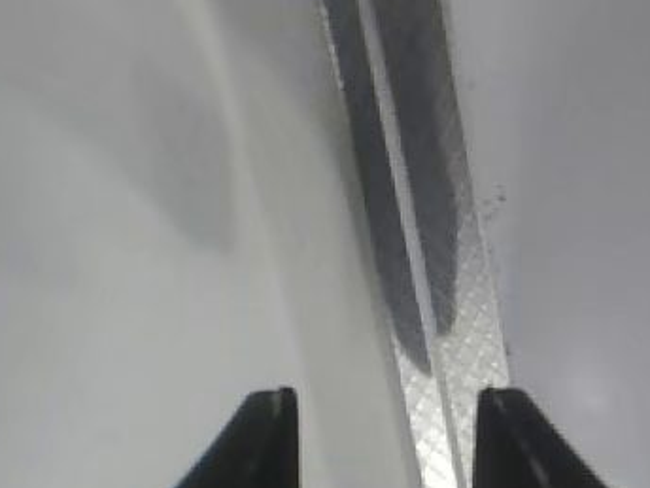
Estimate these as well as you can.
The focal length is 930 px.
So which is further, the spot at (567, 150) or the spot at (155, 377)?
Of the spot at (567, 150) and the spot at (155, 377), the one with the larger depth is the spot at (155, 377).
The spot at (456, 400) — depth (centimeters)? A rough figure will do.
The camera sees the spot at (456, 400) at a depth of 15 cm.
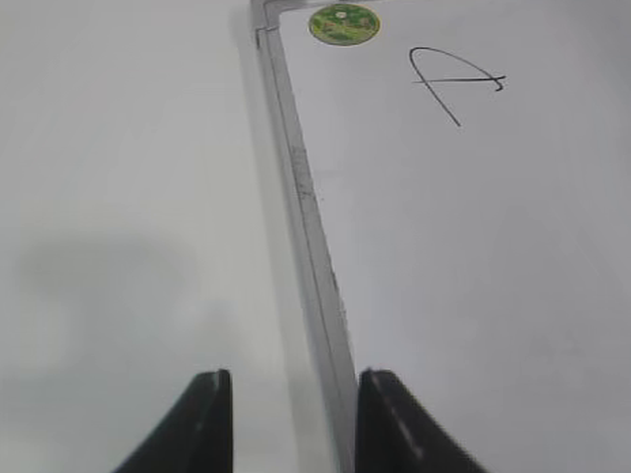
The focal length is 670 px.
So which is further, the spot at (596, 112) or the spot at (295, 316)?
Of the spot at (596, 112) and the spot at (295, 316), the one with the larger depth is the spot at (596, 112).
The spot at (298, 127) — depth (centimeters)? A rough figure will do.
The camera sees the spot at (298, 127) at a depth of 47 cm.
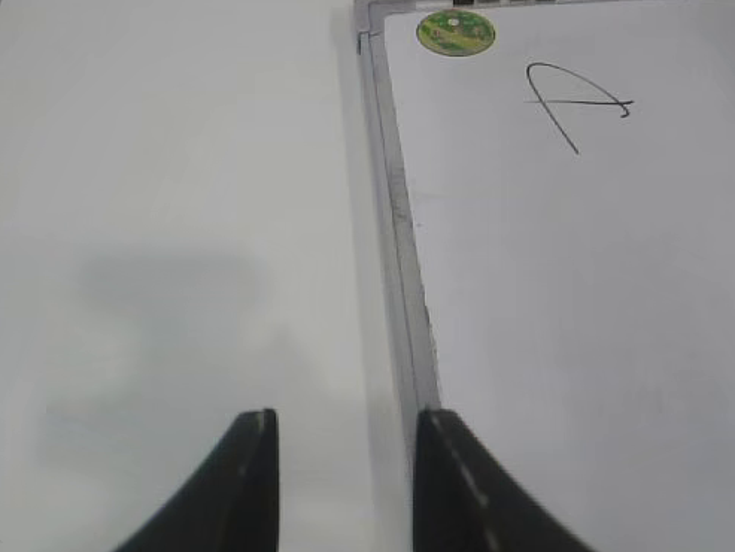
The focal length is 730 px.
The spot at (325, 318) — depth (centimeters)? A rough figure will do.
The camera sees the spot at (325, 318) at a depth of 39 cm.
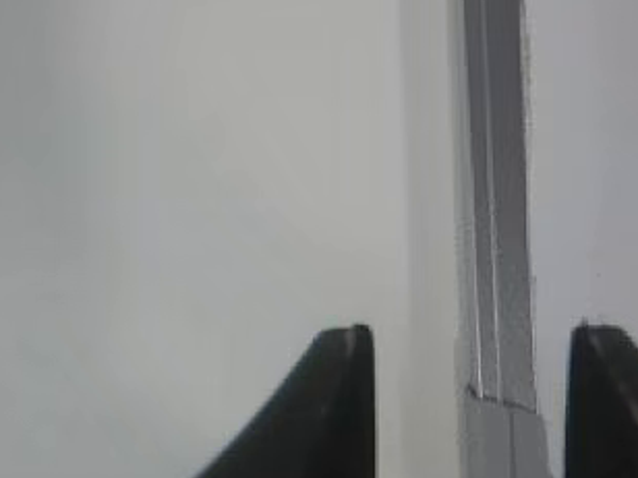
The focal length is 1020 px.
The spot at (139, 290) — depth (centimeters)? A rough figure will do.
The camera sees the spot at (139, 290) at a depth of 30 cm.
